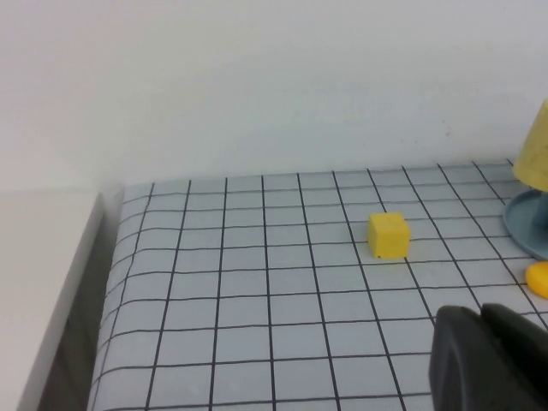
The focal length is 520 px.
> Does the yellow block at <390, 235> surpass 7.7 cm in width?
No
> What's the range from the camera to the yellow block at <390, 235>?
502 mm
